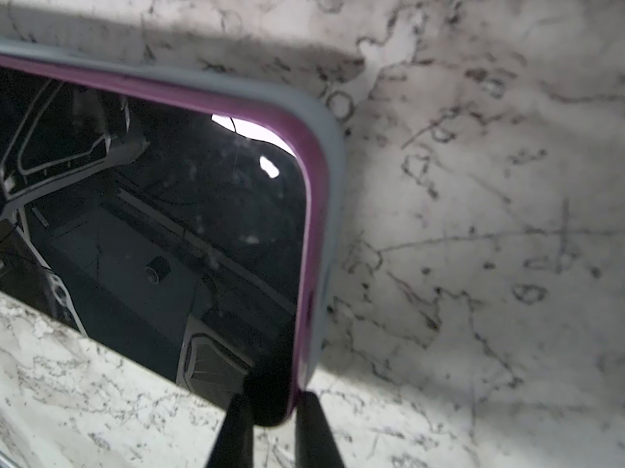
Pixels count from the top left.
Input: Advance the TCP 0.011 m along its approach direction: would it remain short of the phone @ 83,181? Answer yes or no.
Output: Yes.
Input: Horizontal alignment with the phone @ 83,181 requires moving which way, left or right? Reply in plain English.
Output: Relative to my fingers, the phone @ 83,181 is on my left.
Input: In the tool frame, what's the up-or-down component of the offset to the phone @ 83,181 from the tool axis? Use m. Reply in plain English.
Output: In the eye-in-hand camera, the up/down gap between the gripper's aim and the phone @ 83,181 is 0.042 m up.
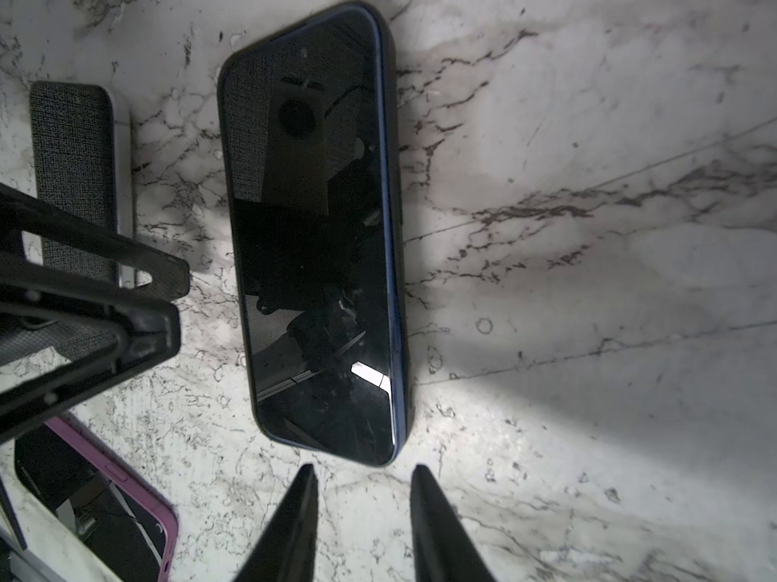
Input: Advance the TCP 0.031 m along its approach direction: would it remain short of the purple-cased phone @ 103,504? Answer yes or no.
Output: Yes.
Input: Horizontal alignment with the grey-edged phone @ 74,173 requires moving which way, left or right? Reply in plain English.
Output: Relative to my fingers, the grey-edged phone @ 74,173 is on my left.
Input: In the tool frame, what's the up-or-down component of the offset to the purple-cased phone @ 103,504 from the tool axis? Use m. Reply in plain English.
Output: In the eye-in-hand camera, the up/down gap between the gripper's aim and the purple-cased phone @ 103,504 is 0.122 m down.
